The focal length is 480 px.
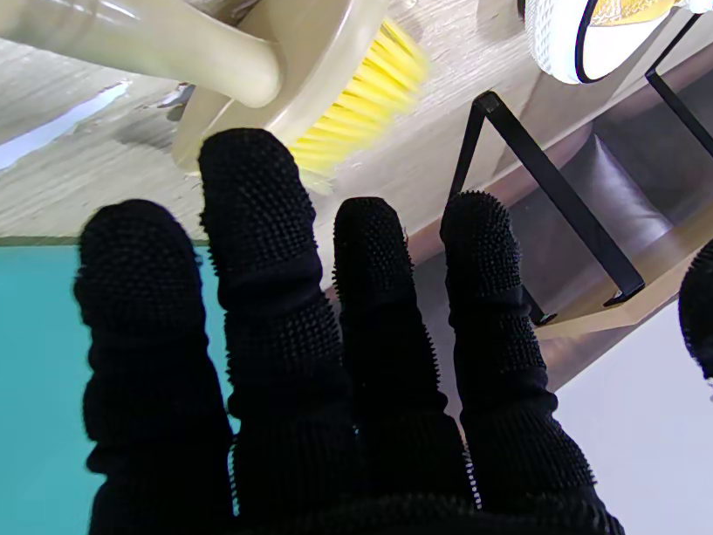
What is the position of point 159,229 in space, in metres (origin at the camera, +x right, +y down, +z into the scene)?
(-0.032, -0.006, 0.081)

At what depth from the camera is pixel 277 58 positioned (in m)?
0.135

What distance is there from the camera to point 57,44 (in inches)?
3.54

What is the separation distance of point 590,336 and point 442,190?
0.226 metres

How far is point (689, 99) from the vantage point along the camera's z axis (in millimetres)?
515

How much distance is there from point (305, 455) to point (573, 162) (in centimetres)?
54.2

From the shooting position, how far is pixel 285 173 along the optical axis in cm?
7.6

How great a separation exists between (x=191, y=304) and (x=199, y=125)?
0.097 meters

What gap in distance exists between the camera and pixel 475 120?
1.040 feet

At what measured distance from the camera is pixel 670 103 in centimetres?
48.4

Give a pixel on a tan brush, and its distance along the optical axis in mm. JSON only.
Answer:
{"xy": [293, 54], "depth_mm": 136}

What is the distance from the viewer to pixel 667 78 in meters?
0.508

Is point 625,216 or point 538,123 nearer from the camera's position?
point 538,123

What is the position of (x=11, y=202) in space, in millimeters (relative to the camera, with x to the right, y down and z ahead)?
(-107, -21, 156)

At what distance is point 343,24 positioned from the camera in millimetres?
131

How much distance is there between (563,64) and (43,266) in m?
0.227

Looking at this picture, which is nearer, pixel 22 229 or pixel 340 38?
pixel 340 38

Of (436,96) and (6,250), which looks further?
(436,96)
